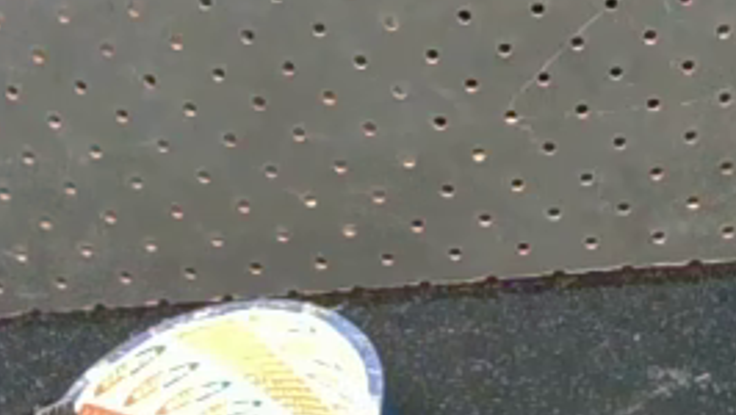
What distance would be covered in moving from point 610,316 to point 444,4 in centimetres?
12.7

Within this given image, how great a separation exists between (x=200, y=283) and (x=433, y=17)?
0.141 meters

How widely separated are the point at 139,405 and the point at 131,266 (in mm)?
93

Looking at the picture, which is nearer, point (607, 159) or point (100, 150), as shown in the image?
point (607, 159)

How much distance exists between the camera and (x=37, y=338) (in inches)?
14.92

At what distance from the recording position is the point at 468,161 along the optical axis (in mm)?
331

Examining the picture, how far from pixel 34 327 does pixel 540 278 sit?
7.86 inches

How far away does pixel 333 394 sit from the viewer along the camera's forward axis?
0.289 meters

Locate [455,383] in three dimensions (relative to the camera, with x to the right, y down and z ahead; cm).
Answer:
(3.1, 5.9, 31.3)

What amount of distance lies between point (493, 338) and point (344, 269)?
0.066m

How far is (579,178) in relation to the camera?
326 mm

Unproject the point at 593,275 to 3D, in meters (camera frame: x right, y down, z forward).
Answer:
(0.087, 0.026, 0.342)

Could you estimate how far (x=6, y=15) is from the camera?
34.0 cm

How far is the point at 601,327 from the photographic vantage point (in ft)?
1.052

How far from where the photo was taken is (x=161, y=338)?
28.5cm

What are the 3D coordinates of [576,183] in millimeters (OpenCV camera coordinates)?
(77, -9, 327)

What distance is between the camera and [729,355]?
29.8 centimetres

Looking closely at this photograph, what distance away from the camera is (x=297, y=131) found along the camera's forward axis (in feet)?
1.110

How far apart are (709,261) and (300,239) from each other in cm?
15.6
